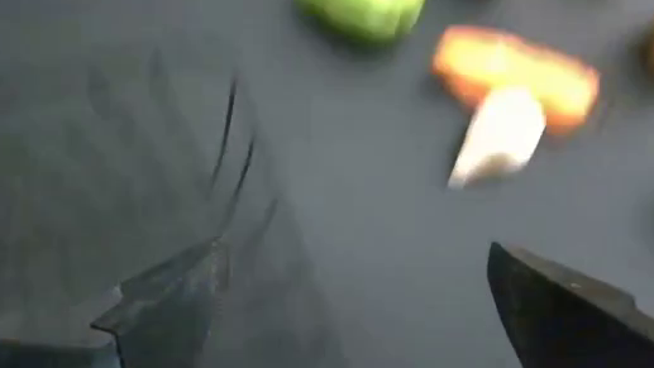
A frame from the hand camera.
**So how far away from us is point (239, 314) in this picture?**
10.8in

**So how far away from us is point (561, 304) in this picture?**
3.1in

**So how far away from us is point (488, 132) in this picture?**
11.6in

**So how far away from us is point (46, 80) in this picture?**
12.1in

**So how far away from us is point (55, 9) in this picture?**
12.9in

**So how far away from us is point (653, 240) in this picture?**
12.5in

